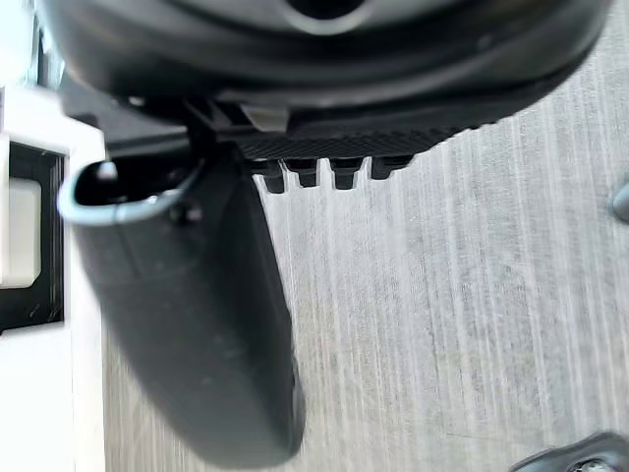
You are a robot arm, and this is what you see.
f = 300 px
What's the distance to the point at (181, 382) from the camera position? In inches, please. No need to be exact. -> I'd say 2 inches.
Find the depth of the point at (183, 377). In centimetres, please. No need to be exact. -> Looks like 6 centimetres.
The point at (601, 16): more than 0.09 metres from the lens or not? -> no
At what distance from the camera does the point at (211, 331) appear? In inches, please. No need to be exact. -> Roughly 2 inches from the viewpoint.
